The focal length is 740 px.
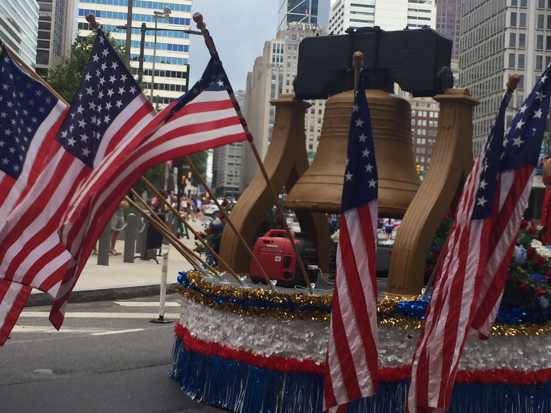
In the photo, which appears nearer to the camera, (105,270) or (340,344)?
(340,344)

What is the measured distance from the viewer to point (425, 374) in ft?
13.2

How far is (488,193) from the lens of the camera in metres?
3.97

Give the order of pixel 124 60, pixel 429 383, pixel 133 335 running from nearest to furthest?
1. pixel 429 383
2. pixel 133 335
3. pixel 124 60

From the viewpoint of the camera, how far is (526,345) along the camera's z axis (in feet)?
15.9

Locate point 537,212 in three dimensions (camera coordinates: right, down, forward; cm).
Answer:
(1386, 34, 3916)

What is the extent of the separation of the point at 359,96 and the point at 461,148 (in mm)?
1759

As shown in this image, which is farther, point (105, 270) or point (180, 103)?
point (105, 270)

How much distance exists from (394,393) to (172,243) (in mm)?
1870

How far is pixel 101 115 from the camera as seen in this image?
490 cm

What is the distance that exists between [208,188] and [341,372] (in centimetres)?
156

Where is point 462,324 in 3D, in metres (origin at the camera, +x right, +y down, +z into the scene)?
(1.00, 0.63, 3.95)

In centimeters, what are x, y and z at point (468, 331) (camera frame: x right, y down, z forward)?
(103, 67, 395)

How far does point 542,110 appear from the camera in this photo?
4.16 m

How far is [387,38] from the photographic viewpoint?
6.11m

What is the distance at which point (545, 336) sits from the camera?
16.2 ft

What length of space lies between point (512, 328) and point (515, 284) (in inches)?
11.7

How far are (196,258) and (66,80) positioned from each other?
33365mm

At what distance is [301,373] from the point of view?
15.8 ft

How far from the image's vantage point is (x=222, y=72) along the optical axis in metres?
4.65

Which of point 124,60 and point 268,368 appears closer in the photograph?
point 268,368

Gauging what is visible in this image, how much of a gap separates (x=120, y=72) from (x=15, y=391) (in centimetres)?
254

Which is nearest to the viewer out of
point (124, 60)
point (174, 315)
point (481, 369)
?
point (481, 369)
